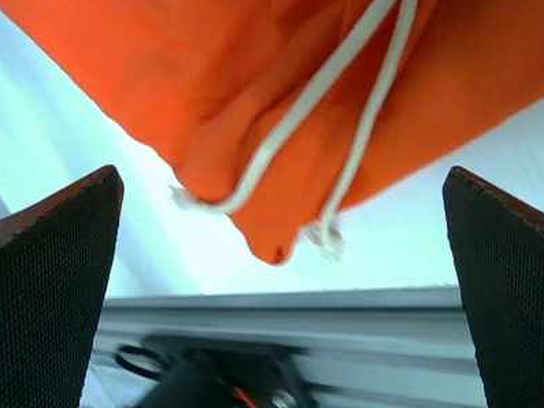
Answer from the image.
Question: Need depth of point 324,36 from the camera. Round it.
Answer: Approx. 18 cm.

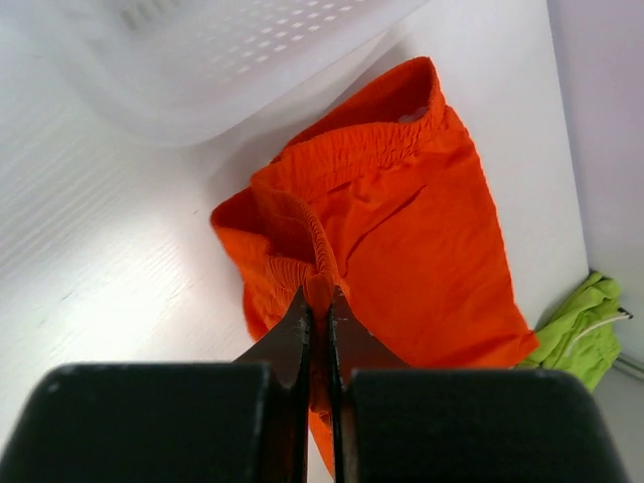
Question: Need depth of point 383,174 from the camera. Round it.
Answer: Approx. 35 cm.

